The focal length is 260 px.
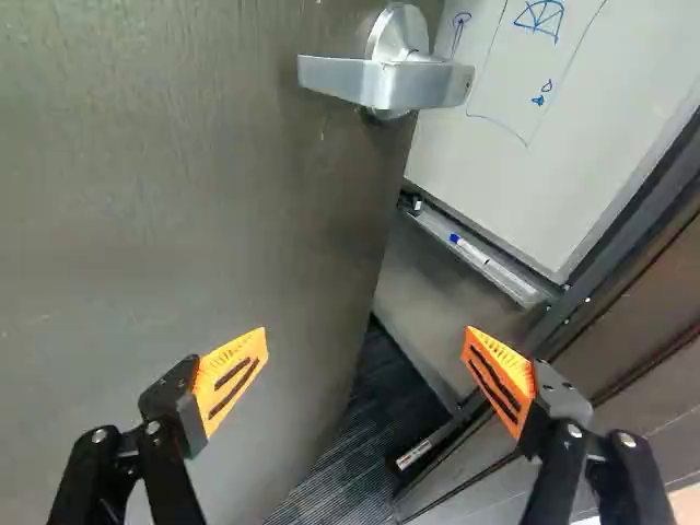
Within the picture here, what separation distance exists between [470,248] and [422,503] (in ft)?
2.04

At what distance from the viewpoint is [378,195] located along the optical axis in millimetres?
339

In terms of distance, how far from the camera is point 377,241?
0.40 meters

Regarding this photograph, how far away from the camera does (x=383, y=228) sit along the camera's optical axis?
394 mm

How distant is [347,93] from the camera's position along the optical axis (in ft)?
0.54

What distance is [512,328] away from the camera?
0.79 meters

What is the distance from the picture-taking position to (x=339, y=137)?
0.23 m

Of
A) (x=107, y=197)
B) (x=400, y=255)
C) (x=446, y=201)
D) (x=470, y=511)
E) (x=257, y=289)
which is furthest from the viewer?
(x=400, y=255)

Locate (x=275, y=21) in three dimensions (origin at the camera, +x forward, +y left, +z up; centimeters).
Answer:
(15.0, 5.0, 15.0)

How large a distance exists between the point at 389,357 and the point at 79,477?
1.19 m

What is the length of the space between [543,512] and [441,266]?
0.95 metres

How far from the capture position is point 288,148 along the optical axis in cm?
20.1

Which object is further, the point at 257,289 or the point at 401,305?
the point at 401,305

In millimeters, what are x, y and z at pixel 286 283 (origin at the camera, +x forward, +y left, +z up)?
(285, 81, -11)

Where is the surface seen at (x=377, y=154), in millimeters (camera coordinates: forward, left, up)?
(292, -20, 134)

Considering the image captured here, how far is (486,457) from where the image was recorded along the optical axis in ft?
1.28

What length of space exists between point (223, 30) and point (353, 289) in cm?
33.6

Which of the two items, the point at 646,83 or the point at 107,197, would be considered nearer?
the point at 107,197

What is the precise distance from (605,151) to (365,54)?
0.45 metres

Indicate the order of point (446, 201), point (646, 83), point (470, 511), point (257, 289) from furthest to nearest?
1. point (446, 201)
2. point (470, 511)
3. point (646, 83)
4. point (257, 289)

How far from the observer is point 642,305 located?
0.647 feet

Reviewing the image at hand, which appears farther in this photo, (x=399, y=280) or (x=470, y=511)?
(x=399, y=280)

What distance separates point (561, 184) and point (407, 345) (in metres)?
0.93
